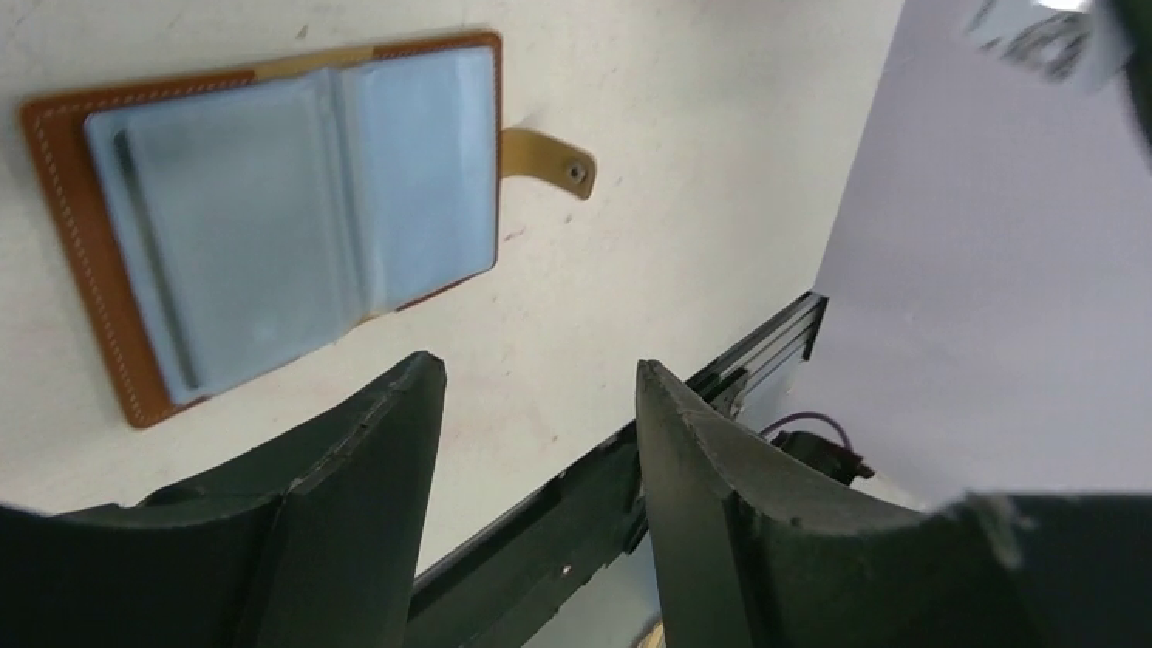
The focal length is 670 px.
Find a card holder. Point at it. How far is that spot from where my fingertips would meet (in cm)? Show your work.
Where the fingertips would meet: pixel (536, 370), depth ≈ 14.9 cm
Card holder: pixel (274, 192), depth ≈ 20.6 cm
Ahead = object depth - fingertip depth = 20.6 - 14.9 = 5.7 cm
Right of the fingertips ≈ -8.3 cm
Down from the fingertips ≈ -4.8 cm
Distance = sqrt(ahead^2 + right^2 + down^2) = sqrt(5.7^2 + (-8.3)^2 + (-4.8)^2) = 11.2 cm
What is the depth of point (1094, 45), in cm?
22.9
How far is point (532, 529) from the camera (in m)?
0.455
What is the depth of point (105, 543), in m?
0.042
